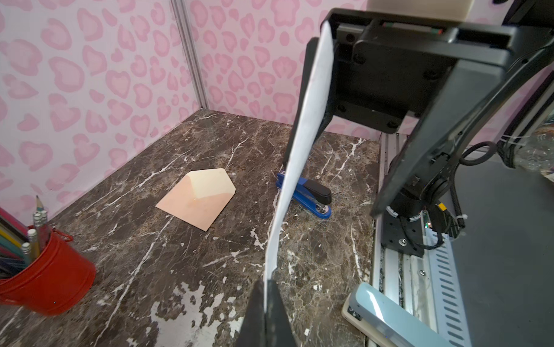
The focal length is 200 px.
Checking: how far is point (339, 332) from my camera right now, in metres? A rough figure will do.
0.31 metres
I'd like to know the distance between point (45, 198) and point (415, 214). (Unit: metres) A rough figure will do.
0.85 metres
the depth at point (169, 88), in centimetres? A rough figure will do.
73 centimetres
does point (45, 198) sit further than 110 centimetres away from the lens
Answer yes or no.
no
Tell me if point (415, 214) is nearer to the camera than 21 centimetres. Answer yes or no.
no
